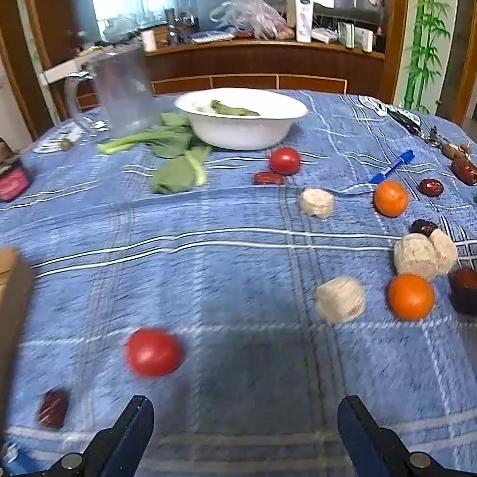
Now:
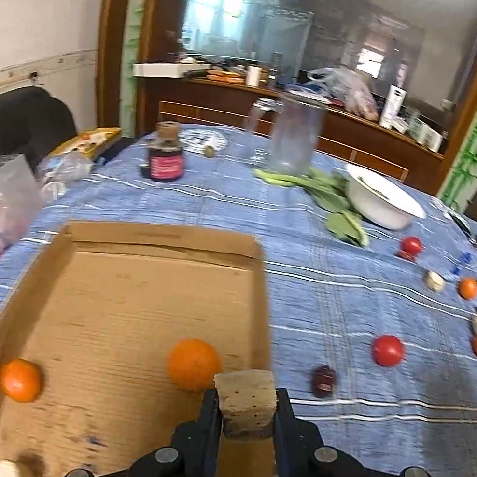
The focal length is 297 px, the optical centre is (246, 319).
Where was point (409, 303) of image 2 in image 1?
[245, 252]
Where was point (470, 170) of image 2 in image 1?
[429, 66]
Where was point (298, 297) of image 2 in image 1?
[70, 296]
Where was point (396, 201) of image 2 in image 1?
[272, 111]
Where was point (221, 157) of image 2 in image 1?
[77, 145]
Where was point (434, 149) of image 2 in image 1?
[369, 49]
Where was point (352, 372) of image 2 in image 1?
[92, 393]
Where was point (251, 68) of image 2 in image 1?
[144, 34]
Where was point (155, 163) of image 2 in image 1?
out of view
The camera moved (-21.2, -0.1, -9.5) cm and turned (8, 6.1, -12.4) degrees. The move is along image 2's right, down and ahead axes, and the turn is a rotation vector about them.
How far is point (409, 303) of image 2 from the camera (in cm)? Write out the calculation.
In image 1: (245, 252)
Lens distortion: too large to triangulate
Estimated depth ~ 32.0 cm
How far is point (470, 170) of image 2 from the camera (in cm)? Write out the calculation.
In image 1: (429, 66)
Lens distortion: too large to triangulate
Estimated depth ~ 82.0 cm
